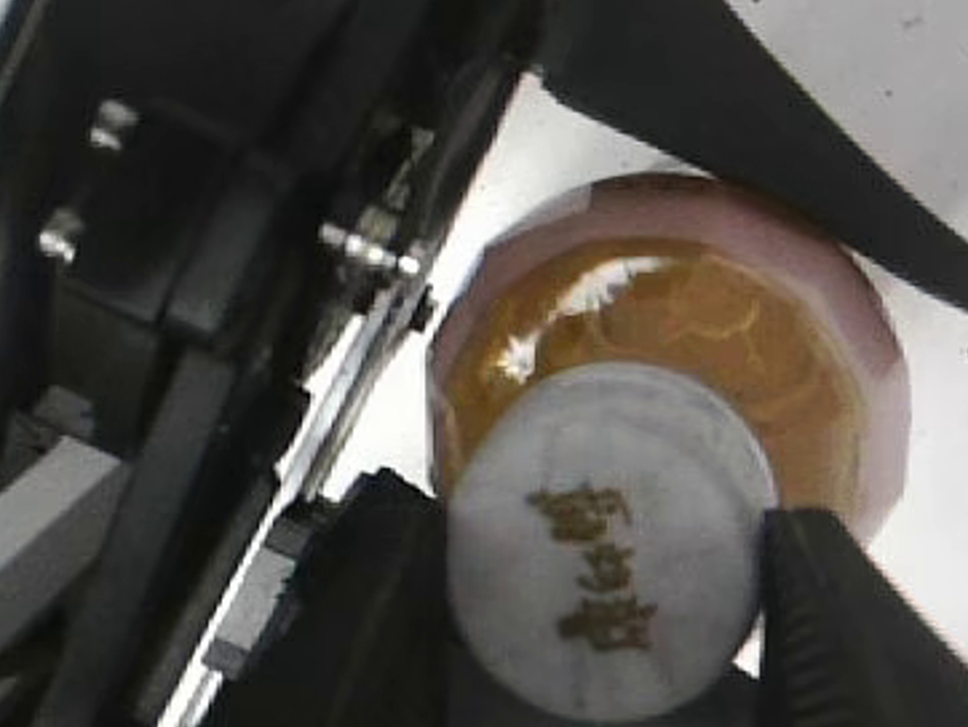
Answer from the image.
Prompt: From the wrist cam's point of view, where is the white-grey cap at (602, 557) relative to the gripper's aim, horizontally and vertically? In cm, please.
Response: Left 0.1 cm, up 1.3 cm.

